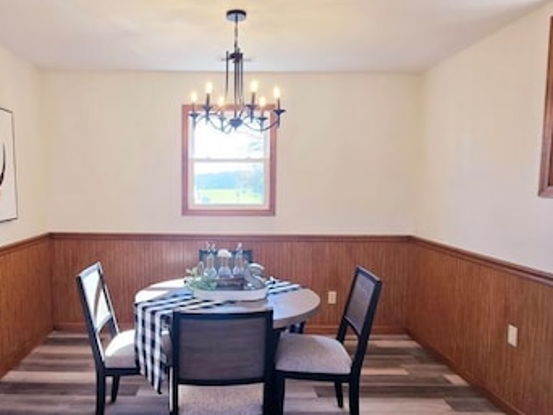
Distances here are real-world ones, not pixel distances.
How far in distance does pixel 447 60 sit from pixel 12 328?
3.94 meters

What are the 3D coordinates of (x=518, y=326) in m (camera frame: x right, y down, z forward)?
(1.38, 0.71, 2.83)

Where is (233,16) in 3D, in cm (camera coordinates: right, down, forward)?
(-26, -106, 251)

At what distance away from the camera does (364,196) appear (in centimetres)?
420

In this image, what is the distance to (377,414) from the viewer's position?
2.73 metres

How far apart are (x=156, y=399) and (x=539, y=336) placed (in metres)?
2.24

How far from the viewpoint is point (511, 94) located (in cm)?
298

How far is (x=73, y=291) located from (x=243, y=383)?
2.59 meters

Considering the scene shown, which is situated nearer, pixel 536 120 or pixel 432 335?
pixel 536 120

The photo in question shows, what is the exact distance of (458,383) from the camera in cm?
326

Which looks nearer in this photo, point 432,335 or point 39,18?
point 39,18

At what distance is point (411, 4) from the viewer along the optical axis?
8.49 feet

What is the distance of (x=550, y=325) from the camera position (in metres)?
2.57

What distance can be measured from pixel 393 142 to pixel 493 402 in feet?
7.27

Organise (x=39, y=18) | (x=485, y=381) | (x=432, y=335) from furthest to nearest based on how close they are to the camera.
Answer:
(x=432, y=335) → (x=485, y=381) → (x=39, y=18)

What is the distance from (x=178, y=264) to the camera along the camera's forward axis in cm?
392

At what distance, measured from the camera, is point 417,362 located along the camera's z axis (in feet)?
11.8

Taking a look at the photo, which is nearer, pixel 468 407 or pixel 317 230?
pixel 468 407

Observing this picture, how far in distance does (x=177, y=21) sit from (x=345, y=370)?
221cm

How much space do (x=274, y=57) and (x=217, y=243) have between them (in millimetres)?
1632

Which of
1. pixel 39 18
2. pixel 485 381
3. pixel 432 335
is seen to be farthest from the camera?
pixel 432 335

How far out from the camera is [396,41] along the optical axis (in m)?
3.25

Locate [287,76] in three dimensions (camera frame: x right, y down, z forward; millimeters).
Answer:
(53, -1153, 4032)
